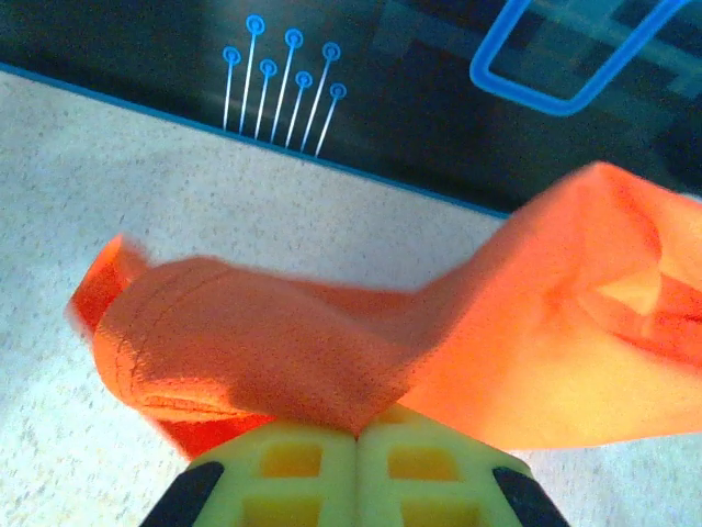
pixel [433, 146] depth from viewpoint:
50 cm.
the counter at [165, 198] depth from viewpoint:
42 cm.
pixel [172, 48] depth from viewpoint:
42 cm.
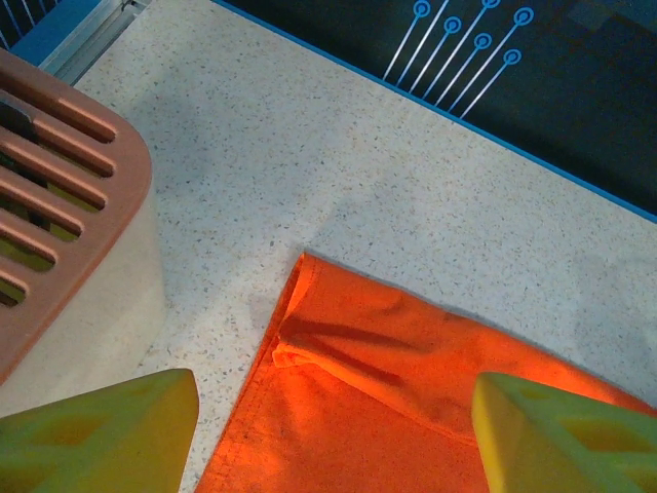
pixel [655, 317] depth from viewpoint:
46 cm.
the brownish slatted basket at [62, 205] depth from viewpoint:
12 cm.
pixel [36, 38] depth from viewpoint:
37 cm.
